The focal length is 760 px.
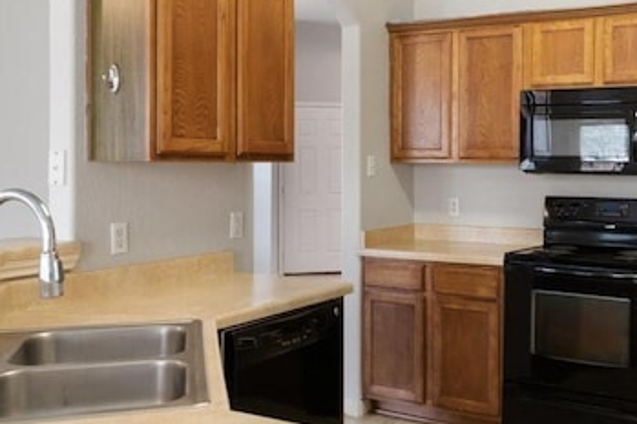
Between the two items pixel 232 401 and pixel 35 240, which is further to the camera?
pixel 35 240

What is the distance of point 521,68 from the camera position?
3838mm

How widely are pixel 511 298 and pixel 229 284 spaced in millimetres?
1399

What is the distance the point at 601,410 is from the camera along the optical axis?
331cm

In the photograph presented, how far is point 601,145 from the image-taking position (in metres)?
3.59

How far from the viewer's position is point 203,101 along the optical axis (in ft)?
9.12

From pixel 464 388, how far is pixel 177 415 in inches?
99.7

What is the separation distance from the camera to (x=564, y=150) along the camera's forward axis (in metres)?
3.70

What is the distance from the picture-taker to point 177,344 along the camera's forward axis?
2.31m

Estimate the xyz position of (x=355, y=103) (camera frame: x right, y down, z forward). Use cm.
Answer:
(20, -60, 416)

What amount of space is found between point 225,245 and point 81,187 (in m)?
0.77

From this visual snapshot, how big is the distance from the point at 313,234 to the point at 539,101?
14.6 feet

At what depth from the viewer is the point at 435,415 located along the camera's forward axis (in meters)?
3.97

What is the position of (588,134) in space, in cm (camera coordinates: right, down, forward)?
(134, -38, 362)

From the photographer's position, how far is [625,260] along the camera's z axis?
3353mm

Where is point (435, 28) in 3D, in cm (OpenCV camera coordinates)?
(65, -102, 411)

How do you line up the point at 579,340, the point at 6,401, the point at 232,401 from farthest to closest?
the point at 579,340, the point at 232,401, the point at 6,401

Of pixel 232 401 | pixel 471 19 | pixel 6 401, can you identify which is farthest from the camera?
pixel 471 19

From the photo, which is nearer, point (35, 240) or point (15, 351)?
point (15, 351)

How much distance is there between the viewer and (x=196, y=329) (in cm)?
228

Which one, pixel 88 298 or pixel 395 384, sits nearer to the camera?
pixel 88 298

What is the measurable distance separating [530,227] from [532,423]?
3.77 feet

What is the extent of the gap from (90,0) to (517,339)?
2359 mm
